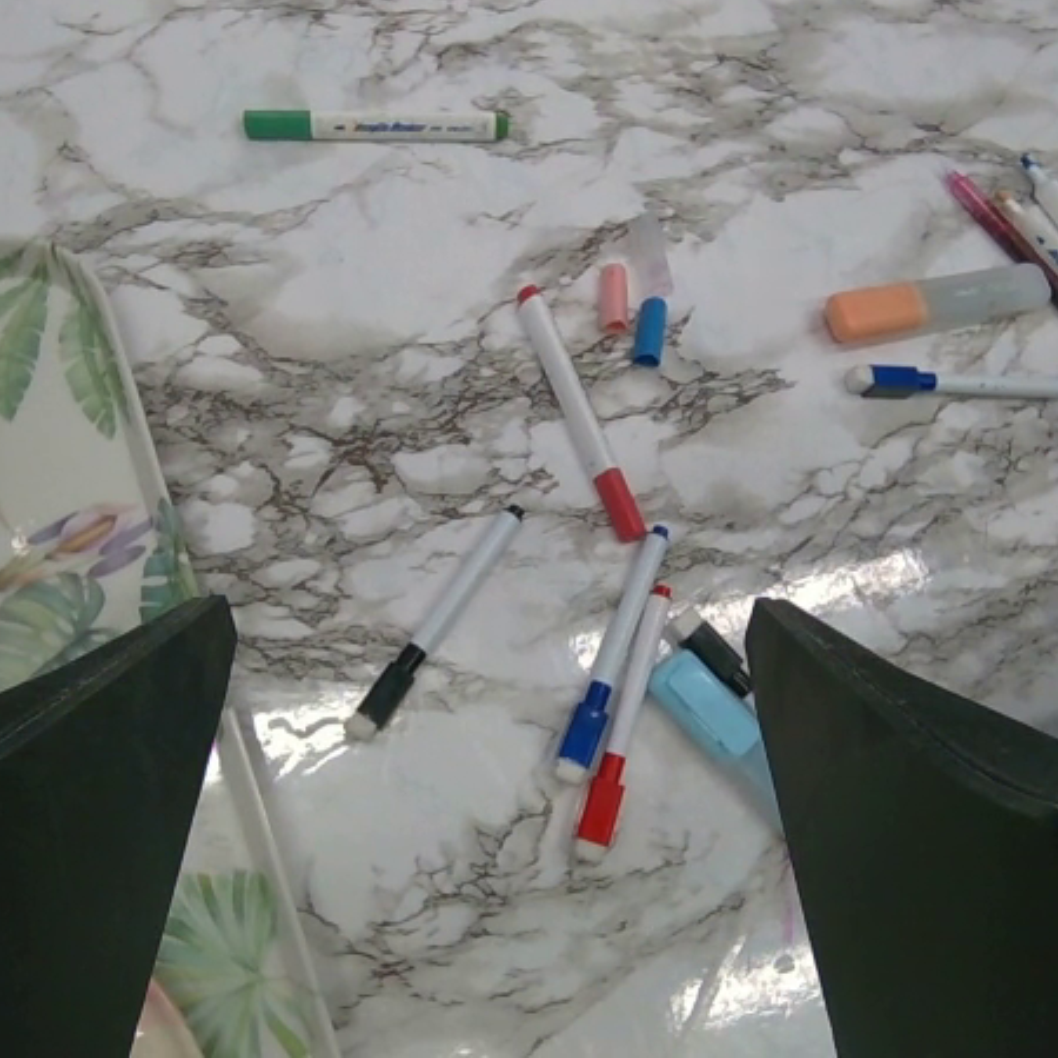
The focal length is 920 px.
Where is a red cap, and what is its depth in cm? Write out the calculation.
Pixel: (619, 506)
Edge pixels: (604, 471), (635, 540)
Size in pixels = √((635 - 604)² + (540 - 471)²) = 76 px
Actual size ≈ 3.2 cm
Distance = focal length · actual size / size in pixels = 920 · 3.2 / 76 = 38.7 cm
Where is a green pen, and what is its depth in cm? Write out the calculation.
Pixel: (377, 125)
Edge pixels: (243, 125), (509, 125)
Size in pixels = 509 - 243 = 266 px
Actual size ≈ 12.3 cm
Distance = focal length · actual size / size in pixels = 920 · 12.3 / 266 = 42.5 cm
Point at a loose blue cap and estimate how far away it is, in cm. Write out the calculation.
Pixel: (645, 332)
Edge pixels: (650, 297), (650, 365)
Size in pixels = 365 - 297 = 68 px
Actual size ≈ 3.2 cm
Distance = focal length · actual size / size in pixels = 920 · 3.2 / 68 = 43.3 cm
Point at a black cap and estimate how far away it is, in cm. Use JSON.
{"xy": [391, 697], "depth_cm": 34.9}
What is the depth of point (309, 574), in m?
0.37
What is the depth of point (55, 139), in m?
0.41
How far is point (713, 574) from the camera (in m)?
0.39
